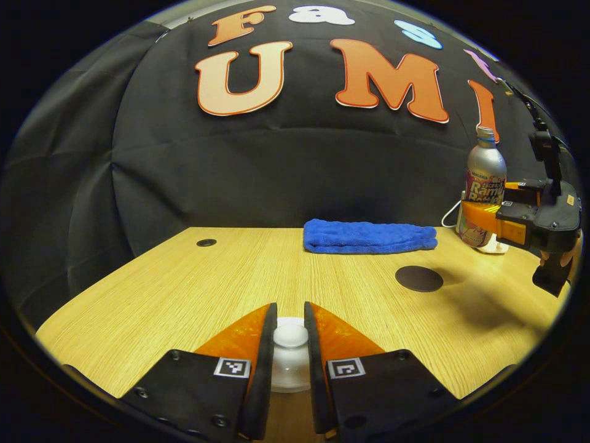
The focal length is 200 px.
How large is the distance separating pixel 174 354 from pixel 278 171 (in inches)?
21.40

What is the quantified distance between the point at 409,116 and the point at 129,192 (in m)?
0.943

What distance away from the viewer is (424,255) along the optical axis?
39.2 cm

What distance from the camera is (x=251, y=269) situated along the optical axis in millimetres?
374

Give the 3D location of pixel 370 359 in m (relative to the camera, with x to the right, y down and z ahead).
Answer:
(0.035, 0.069, 0.063)

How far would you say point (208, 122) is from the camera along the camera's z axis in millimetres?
492

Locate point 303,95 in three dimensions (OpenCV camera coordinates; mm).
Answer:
(29, -398, 440)

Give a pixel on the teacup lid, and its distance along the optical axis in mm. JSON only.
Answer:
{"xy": [291, 336], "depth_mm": 98}

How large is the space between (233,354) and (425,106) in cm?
70.2

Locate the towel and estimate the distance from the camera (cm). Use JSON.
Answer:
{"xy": [369, 236], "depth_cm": 45.7}

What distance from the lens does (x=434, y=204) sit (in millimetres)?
526

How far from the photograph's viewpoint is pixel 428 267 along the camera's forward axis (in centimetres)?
33.0

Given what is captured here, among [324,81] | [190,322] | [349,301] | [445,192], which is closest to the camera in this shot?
[190,322]

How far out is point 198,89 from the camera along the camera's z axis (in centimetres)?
44.3

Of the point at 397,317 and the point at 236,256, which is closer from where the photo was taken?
the point at 397,317

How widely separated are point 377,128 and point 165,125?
655 millimetres

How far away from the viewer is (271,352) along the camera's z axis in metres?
0.080

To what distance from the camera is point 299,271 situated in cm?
36.5

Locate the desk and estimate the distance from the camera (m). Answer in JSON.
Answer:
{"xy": [188, 289], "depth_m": 0.282}

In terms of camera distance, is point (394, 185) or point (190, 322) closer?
point (190, 322)
